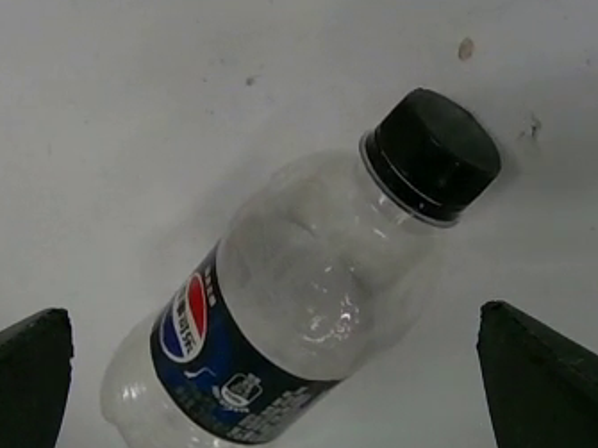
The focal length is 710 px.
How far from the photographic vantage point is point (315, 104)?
208 mm

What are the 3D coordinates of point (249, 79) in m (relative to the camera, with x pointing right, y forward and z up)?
(-0.015, 0.217, 0.044)

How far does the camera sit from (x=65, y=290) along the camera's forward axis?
323 mm

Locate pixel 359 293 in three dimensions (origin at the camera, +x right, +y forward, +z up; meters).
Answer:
(0.015, 0.181, -0.018)

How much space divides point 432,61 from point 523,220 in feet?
0.160

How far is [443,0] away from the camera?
0.175 metres

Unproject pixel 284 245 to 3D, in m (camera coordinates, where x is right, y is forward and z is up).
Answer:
(-0.004, 0.183, -0.006)

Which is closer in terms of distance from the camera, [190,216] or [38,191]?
[190,216]

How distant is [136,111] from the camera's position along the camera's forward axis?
24.9 centimetres

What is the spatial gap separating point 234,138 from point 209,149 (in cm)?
1.2

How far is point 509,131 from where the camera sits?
181 millimetres

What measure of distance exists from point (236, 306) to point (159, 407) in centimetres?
4.8

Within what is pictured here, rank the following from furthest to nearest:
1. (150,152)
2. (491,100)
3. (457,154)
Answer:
(150,152) > (491,100) > (457,154)

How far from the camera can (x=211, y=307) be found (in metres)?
0.191

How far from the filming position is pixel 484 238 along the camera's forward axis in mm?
197

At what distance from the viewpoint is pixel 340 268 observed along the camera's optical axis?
17.9 centimetres

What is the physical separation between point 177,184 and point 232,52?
5.9 centimetres

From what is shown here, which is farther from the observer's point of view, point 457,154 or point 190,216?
point 190,216

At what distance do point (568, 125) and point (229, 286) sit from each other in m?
0.094

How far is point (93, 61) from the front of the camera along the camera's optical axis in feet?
0.819

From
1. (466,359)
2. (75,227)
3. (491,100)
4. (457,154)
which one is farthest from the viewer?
(75,227)

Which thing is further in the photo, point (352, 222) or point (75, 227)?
point (75, 227)

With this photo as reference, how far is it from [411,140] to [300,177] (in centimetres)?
3.7
